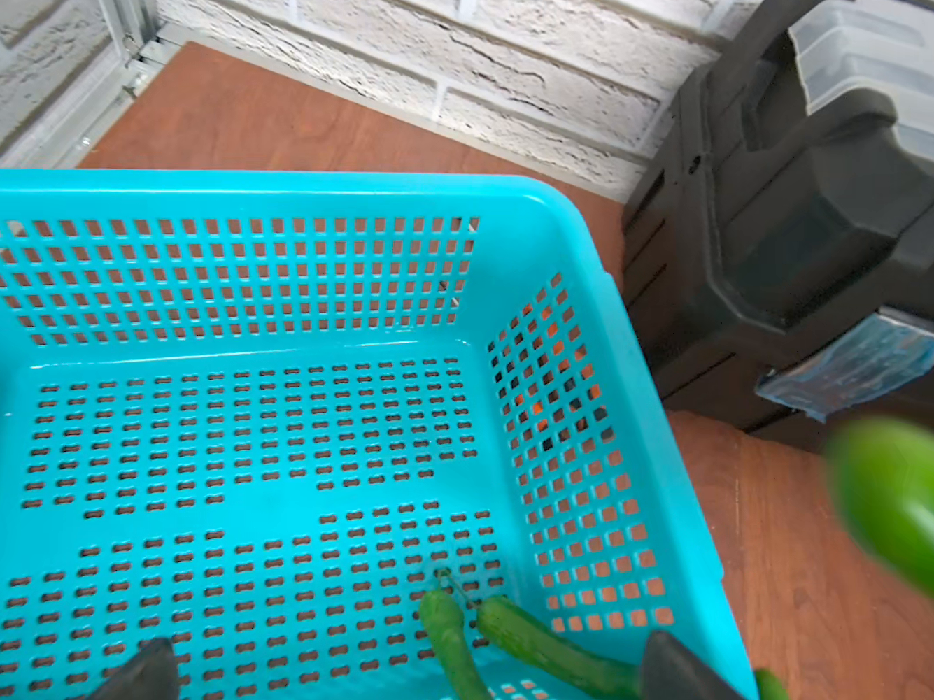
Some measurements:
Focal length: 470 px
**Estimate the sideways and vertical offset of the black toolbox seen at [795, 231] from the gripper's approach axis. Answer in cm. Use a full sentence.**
Aligning the claw with the black toolbox seen at [795, 231] in the tool frame takes 16.9 centimetres to the right and 4.9 centimetres up.

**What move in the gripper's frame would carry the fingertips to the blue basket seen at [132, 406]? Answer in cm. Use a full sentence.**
Using the gripper's own axes, the move from the fingertips to the blue basket seen at [132, 406] is 16.5 centimetres to the left, 4.8 centimetres down and 17.7 centimetres forward.

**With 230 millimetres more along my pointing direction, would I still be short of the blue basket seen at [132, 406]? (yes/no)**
No.

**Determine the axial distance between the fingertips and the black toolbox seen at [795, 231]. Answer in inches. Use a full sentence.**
The along-axis distance from the fingertips to the black toolbox seen at [795, 231] works out to 6.0 inches.

